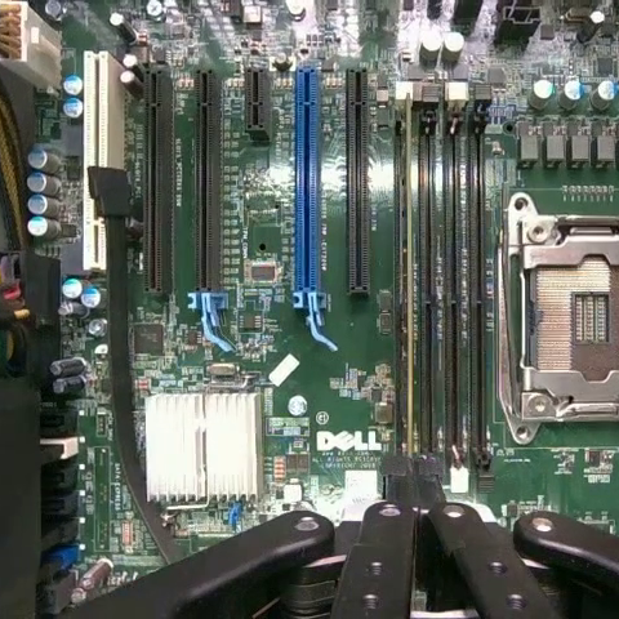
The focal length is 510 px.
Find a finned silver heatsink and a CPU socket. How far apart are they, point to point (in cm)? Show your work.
Finned silver heatsink: at (204, 437), depth ~ 20.0 cm
CPU socket: at (591, 323), depth ~ 20.7 cm
Gap in the image plane ~ 16.2 cm
Depth gap = 20.7 - 20.0 = 0.7 cm
Total distance = sqrt(gap in the image plane**2 + depth gap**2) = sqrt(16.2**2 + 0.7**2) = 16.2 cm
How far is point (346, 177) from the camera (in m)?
0.21
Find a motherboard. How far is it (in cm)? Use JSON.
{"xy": [410, 244], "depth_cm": 20.7}
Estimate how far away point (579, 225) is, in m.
0.21
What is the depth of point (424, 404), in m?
0.21
